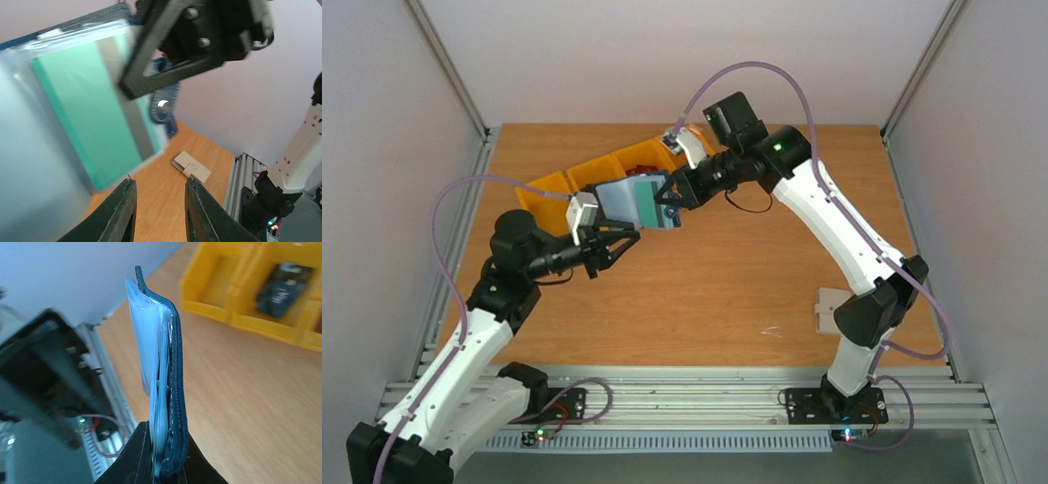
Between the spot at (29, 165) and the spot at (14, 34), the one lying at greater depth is the spot at (14, 34).
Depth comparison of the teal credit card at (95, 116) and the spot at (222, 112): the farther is the spot at (222, 112).
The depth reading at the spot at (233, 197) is 0.56 m.
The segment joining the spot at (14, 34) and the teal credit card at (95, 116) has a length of 0.60 m.
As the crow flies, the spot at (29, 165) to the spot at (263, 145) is 0.80 m.
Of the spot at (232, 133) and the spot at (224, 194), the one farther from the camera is the spot at (232, 133).
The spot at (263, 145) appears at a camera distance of 0.75 m.
